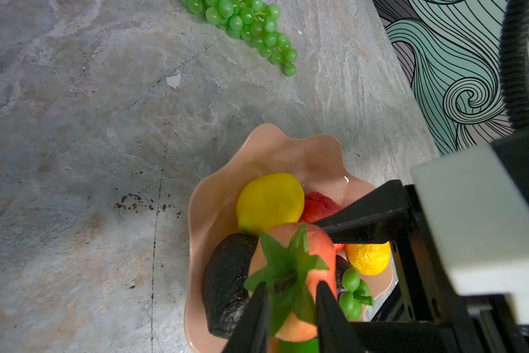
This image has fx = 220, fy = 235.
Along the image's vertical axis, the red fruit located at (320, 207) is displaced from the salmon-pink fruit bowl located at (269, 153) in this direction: down.
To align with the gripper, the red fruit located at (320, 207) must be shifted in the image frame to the left.
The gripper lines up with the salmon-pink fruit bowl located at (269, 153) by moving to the left.
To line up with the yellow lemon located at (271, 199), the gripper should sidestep left.
